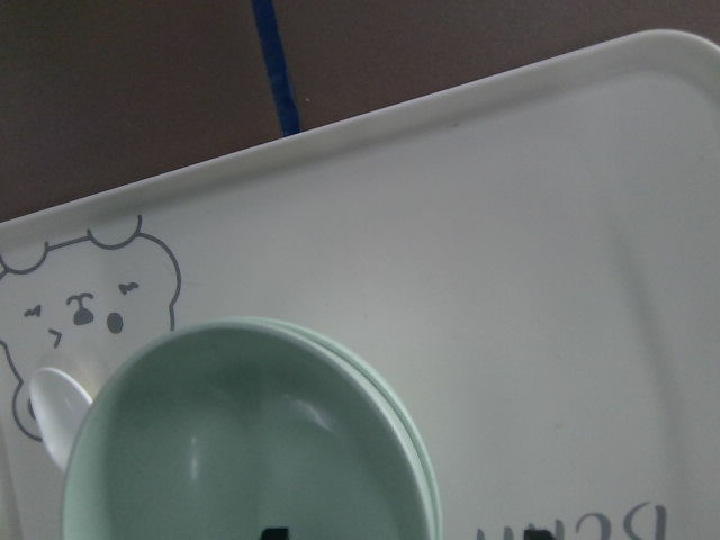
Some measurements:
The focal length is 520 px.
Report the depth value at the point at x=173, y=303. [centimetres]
Approx. 25.0 cm
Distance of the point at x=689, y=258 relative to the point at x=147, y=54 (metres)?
Approx. 0.262 m
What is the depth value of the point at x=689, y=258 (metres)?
Approx. 0.206 m
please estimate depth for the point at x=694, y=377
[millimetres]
Approx. 205 mm
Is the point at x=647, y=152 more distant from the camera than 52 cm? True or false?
False
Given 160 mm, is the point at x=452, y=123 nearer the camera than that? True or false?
False
